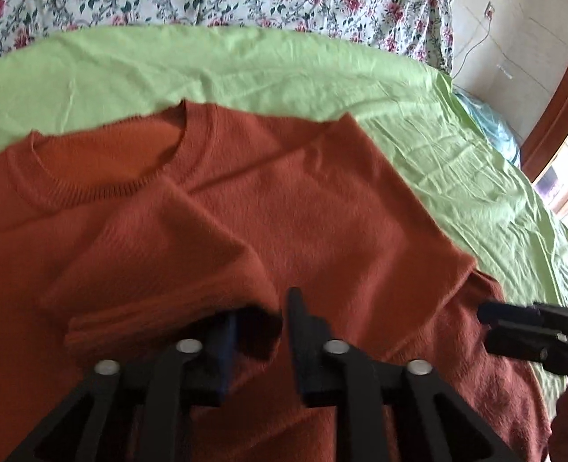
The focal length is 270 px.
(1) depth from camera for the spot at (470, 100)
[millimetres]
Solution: 1166
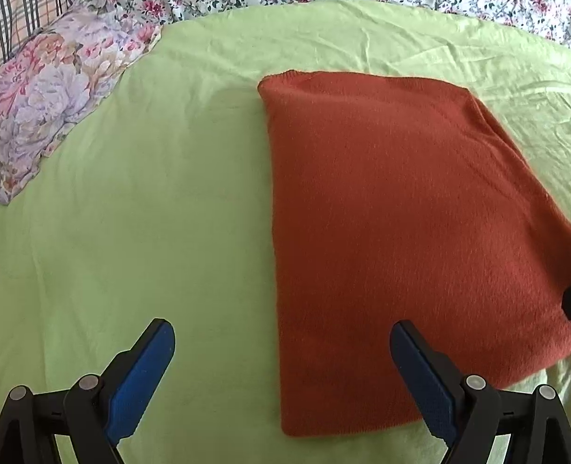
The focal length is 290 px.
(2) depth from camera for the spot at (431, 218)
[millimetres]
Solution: 166
